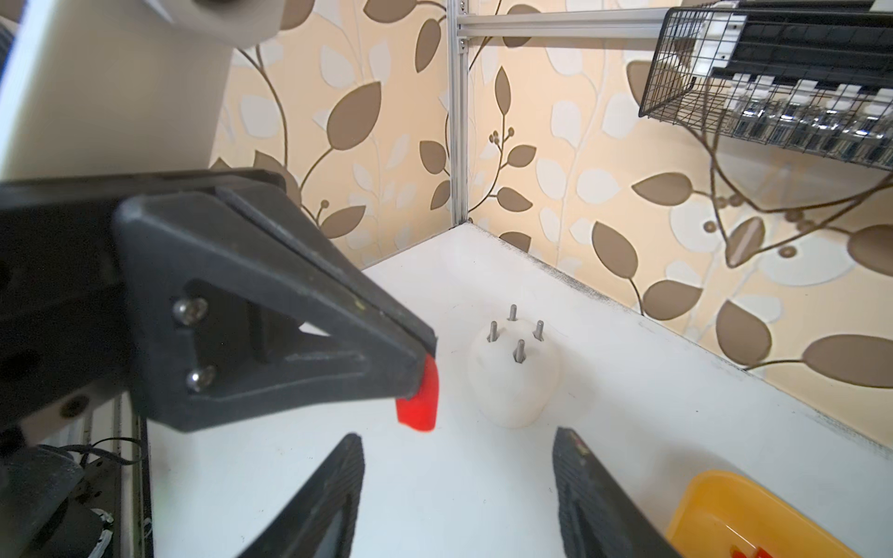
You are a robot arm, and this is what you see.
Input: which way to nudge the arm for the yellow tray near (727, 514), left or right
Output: Right.
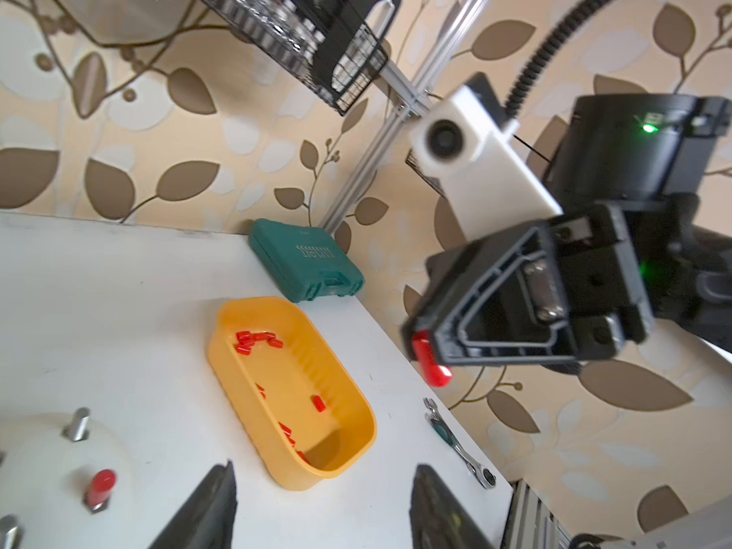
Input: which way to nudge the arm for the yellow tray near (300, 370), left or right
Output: Left.
